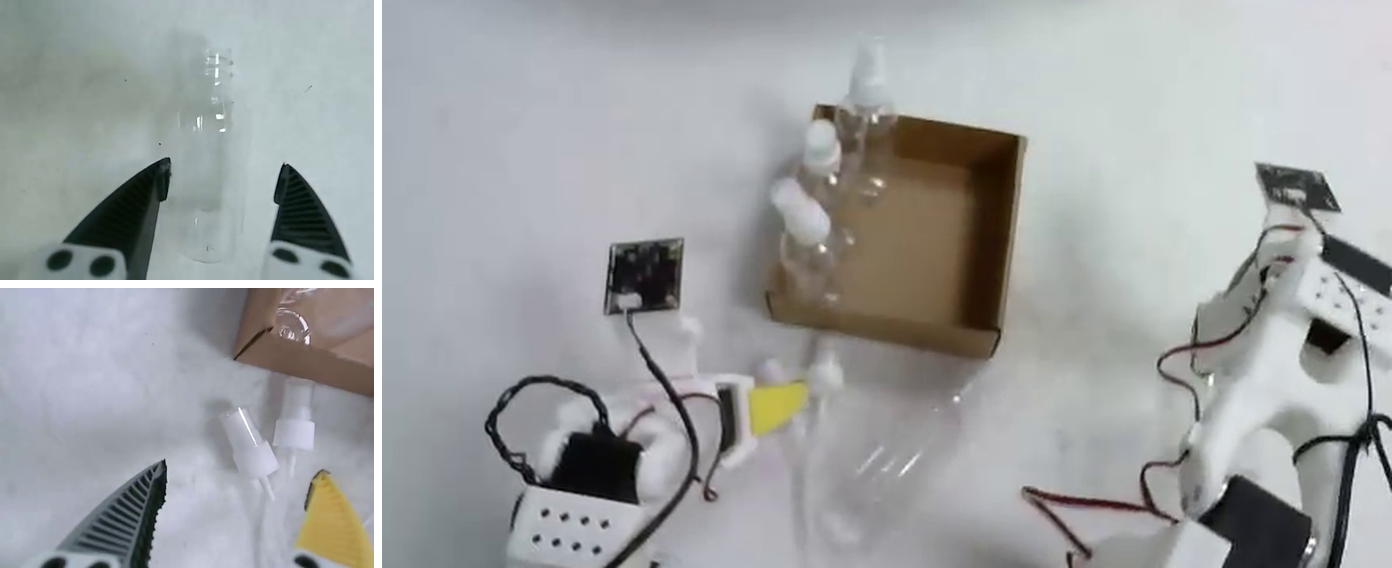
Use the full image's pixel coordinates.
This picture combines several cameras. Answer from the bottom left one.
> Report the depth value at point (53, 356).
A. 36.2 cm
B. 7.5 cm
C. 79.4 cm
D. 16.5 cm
D. 16.5 cm
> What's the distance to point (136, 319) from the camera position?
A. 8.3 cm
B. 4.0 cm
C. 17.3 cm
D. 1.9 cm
C. 17.3 cm
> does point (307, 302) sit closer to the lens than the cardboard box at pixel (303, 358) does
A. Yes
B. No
B. No
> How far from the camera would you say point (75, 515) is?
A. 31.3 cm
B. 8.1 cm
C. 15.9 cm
C. 15.9 cm
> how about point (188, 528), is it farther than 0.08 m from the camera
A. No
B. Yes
B. Yes
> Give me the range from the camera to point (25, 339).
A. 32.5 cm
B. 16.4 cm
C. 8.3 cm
B. 16.4 cm
